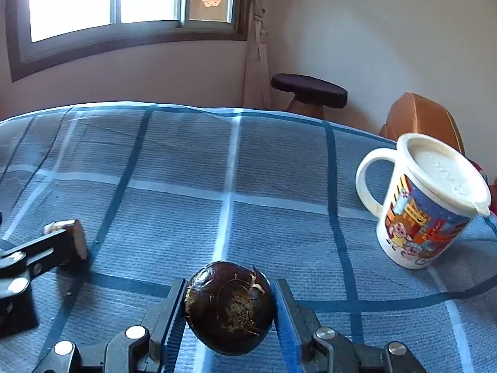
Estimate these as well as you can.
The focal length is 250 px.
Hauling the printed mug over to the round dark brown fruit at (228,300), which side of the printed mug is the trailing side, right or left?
Right
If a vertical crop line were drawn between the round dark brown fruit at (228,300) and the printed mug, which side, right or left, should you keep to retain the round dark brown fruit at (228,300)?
Left
